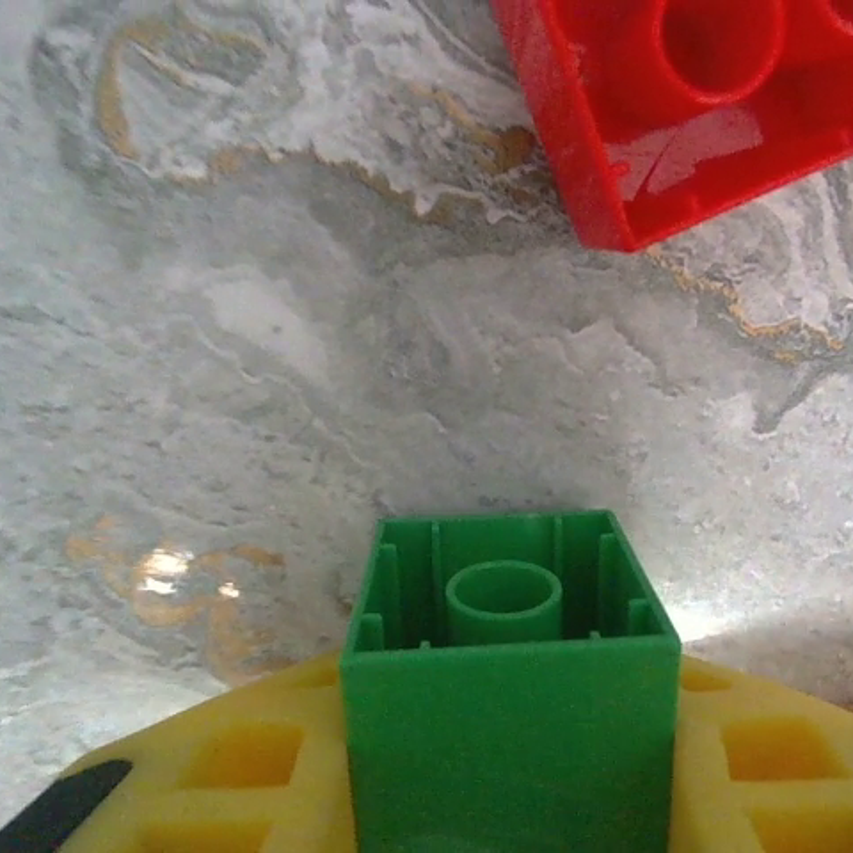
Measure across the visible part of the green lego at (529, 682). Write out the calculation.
Physical size ≈ 3.2 cm
Opposite edges: (342, 682), (676, 682)
Size in the image = 676 - 342 = 334 px
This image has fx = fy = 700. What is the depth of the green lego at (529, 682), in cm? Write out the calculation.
Distance = focal length * physical size / size in the image = 700 * 3.2 / 334 = 6.7 cm
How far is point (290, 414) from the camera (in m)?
0.090
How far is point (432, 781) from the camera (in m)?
0.068
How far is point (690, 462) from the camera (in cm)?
9.9
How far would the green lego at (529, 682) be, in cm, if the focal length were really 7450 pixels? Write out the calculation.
Distance = focal length * physical size / size in the image = 7450 * 3.2 / 334 = 71.4 cm
